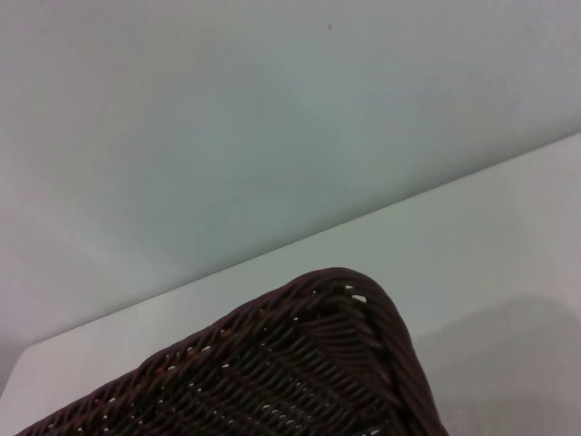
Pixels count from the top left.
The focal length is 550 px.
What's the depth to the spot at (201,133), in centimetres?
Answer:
45.9 centimetres.
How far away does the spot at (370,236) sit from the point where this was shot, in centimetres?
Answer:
48.0 centimetres.
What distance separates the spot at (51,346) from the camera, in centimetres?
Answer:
71.4 centimetres.
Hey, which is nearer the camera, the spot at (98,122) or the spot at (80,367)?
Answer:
The spot at (98,122).
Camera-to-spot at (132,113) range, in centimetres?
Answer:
44.5 centimetres.
